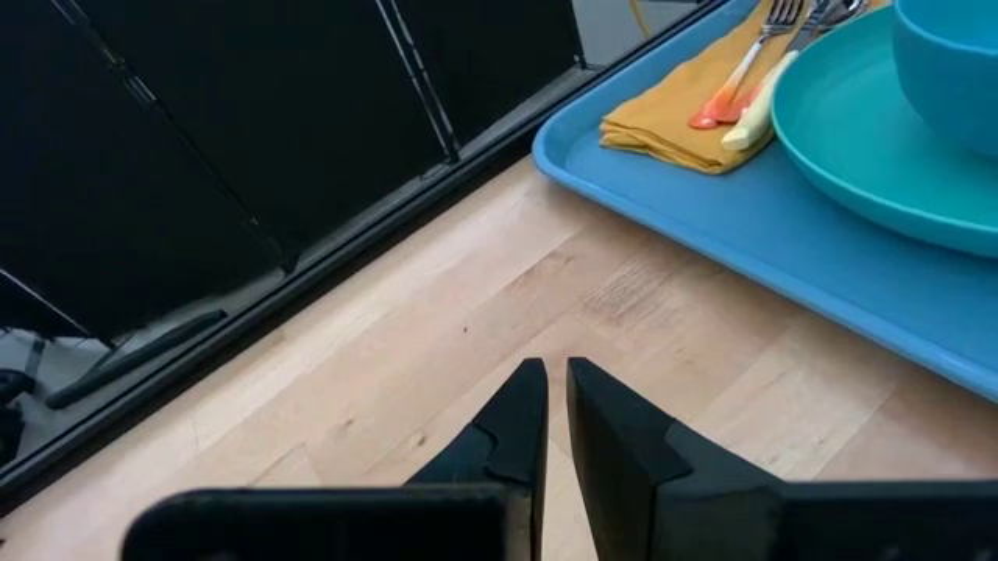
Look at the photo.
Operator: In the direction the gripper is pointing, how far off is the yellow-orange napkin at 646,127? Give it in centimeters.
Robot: Approx. 28.9 cm
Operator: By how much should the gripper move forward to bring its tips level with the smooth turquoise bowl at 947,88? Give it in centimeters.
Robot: Approx. 13.8 cm
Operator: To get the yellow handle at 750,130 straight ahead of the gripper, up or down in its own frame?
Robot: Up
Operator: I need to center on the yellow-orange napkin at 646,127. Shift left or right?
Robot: Right
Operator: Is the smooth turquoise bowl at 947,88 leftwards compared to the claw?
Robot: No
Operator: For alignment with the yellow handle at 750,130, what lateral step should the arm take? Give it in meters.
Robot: 0.147 m right
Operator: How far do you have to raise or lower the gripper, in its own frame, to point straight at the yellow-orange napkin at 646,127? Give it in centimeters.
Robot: 3.9 cm up
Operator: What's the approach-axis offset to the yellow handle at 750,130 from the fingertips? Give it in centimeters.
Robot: Approx. 23.9 cm
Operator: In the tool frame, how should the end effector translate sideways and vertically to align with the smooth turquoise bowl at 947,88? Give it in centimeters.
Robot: 18.3 cm right / 6.2 cm up
